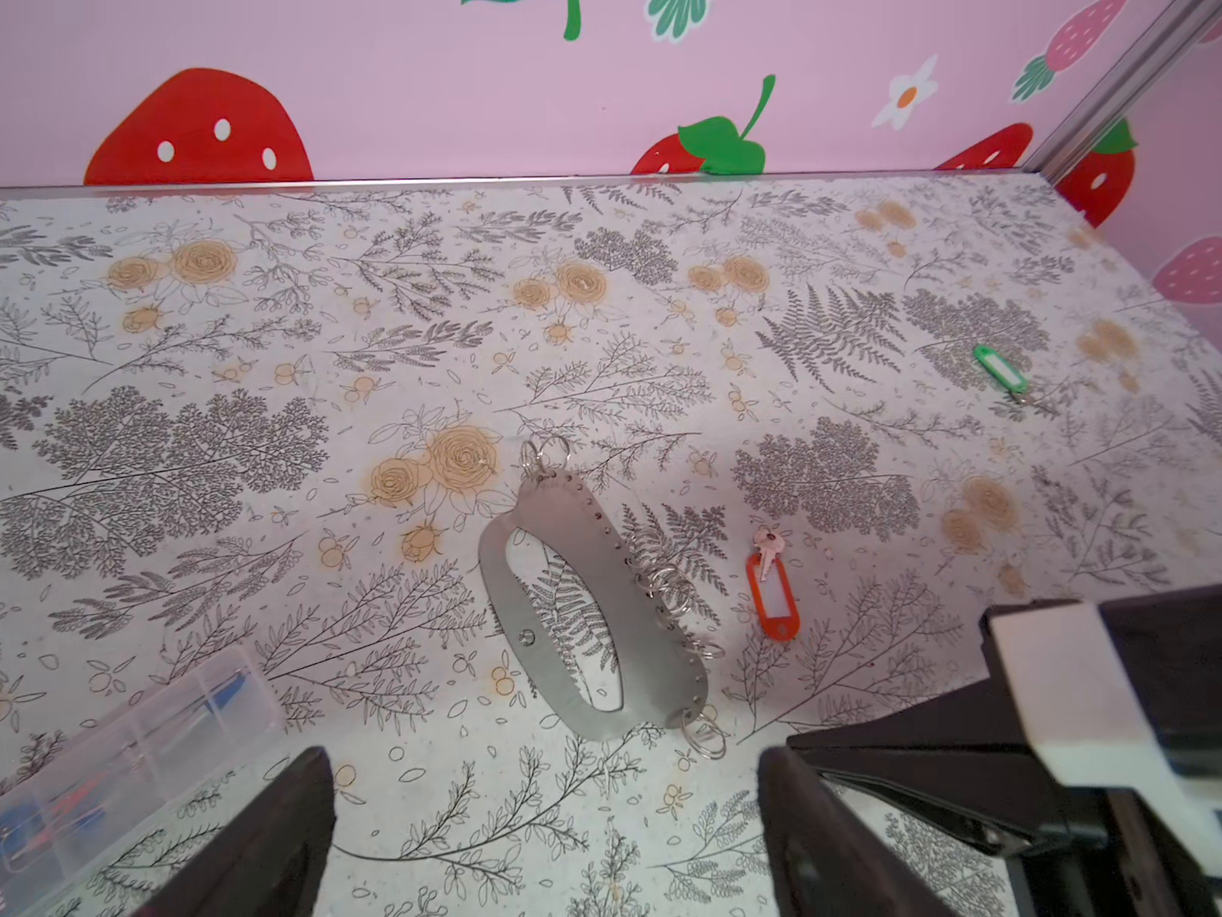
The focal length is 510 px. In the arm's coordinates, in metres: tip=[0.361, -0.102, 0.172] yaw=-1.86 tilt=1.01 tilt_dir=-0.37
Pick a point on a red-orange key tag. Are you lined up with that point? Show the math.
Red-orange key tag: at (782, 622)
Going straight down, the gripper lands at: (495, 797)
Error right in the picture ≈ 0.159 m
Error up in the picture ≈ 0.080 m
Picture right, in the arm's axes = (cos(yaw), sin(yaw)) = (cos(-1.86), sin(-1.86)) = (-0.285, -0.958)
Picture up, in the arm's axes = (-sin(yaw), cos(yaw)) = (0.958, -0.285)
Move = error right × picture right + error up × picture up = 0.159 × (-0.285, -0.958) + 0.080 × (0.958, -0.285) = (0.031, -0.175) m
Goal = tip + move = (0.361, -0.102) + (0.031, -0.175) = (0.392, -0.277) m
Length of the move = √(0.031² + (-0.175)²) = 0.178 m
Lined up (within 0.02 m)? 0.178 ≥ 0.02, so no
